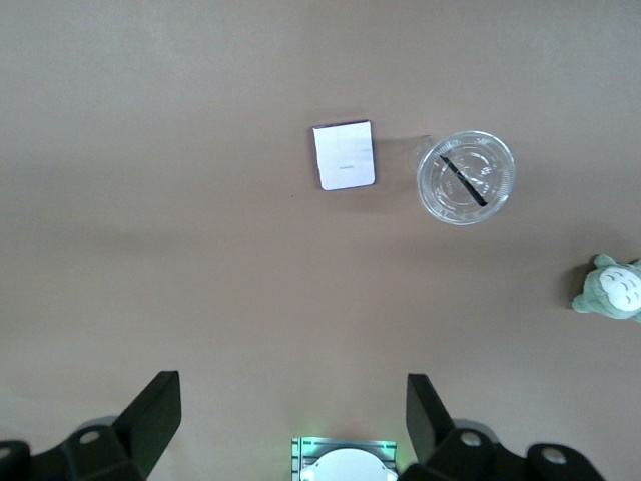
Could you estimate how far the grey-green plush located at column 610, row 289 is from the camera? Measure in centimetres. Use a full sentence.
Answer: The camera is separated from the grey-green plush located at column 610, row 289 by 52.8 centimetres.
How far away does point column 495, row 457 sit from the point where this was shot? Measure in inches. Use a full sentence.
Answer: In camera coordinates, point column 495, row 457 has a depth of 3.9 inches.
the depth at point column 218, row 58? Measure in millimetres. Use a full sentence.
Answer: The z-distance from the camera to point column 218, row 58 is 494 millimetres.
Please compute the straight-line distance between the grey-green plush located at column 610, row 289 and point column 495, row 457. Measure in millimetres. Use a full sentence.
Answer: The grey-green plush located at column 610, row 289 and point column 495, row 457 sit about 554 millimetres from each other.
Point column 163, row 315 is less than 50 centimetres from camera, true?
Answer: No
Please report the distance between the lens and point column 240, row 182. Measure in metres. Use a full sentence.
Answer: Measured from the camera, point column 240, row 182 is 0.552 metres away.
